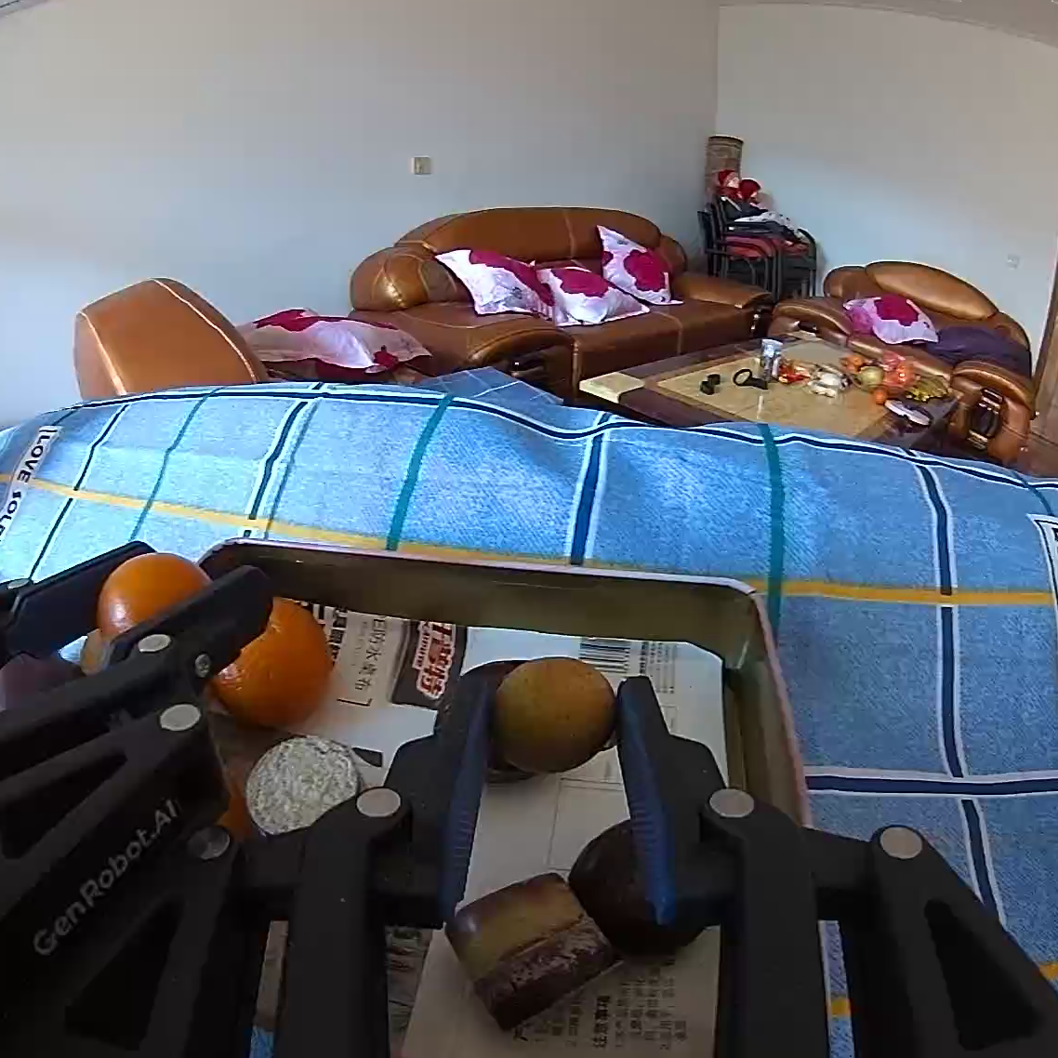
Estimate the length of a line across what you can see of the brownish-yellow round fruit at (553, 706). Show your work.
True size ≈ 2.4 cm
Opposite edges: (553, 657), (553, 772)
Size in pixels = 772 - 657 = 115 px
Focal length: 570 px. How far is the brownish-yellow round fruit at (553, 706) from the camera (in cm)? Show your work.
Distance = focal length · true size / size in pixels = 570 · 2.4 / 115 = 11.9 cm
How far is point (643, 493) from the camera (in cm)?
23.3
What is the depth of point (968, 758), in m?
0.162
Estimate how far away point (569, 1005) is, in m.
0.108
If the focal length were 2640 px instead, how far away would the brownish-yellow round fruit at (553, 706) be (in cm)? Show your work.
Distance = focal length · true size / size in pixels = 2640 · 2.4 / 115 = 55.1 cm
